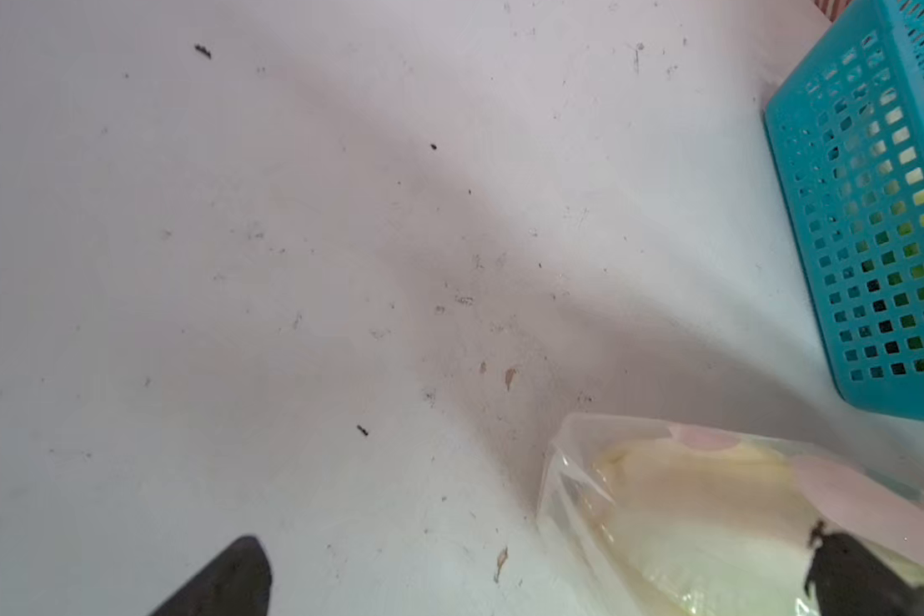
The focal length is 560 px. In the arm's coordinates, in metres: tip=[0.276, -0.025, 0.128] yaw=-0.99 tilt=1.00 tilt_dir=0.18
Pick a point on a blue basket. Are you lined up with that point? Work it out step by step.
Blue basket: at (861, 211)
Where the gripper would land, going straight down: (361, 546)
Error right in the image: about 0.238 m
Error up in the image: about 0.151 m
Image right, in the arm's axes = (cos(yaw), sin(yaw)) = (cos(-0.99), sin(-0.99)) = (0.549, -0.836)
Image up, in the arm's axes = (-sin(yaw), cos(yaw)) = (0.836, 0.549)
Move = error right * image right + error up * image up = 0.238 * (0.549, -0.836) + 0.151 * (0.836, 0.549) = (0.257, -0.116) m
New position = tip + move = (0.276, -0.025) + (0.257, -0.116) = (0.533, -0.141) m
Length of the move = sqrt(0.257^2 + (-0.116)^2) = 0.282 m
Lined up (within 0.02 m)? 0.282 >= 0.02, so no
